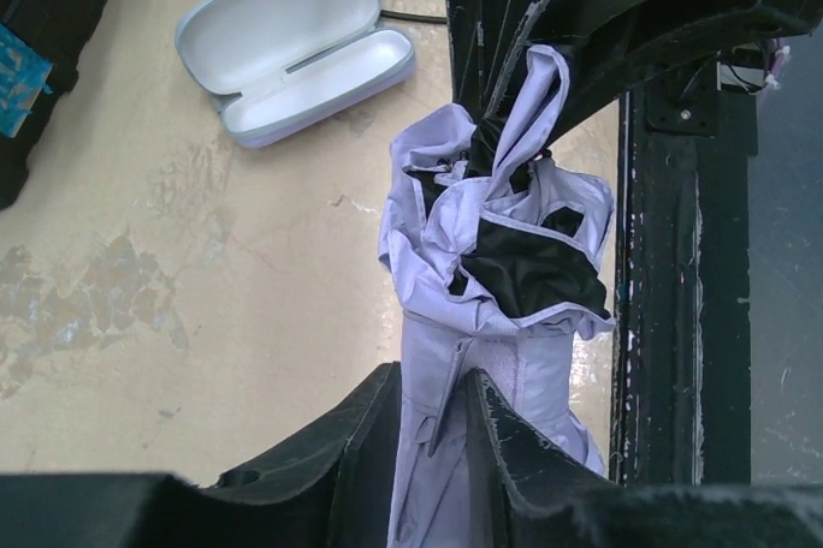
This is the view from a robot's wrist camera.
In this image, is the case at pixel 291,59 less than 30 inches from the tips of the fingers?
yep
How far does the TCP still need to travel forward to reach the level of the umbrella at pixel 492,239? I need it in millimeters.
26 millimeters
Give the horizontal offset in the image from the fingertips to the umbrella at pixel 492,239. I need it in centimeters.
1.7 centimeters to the right
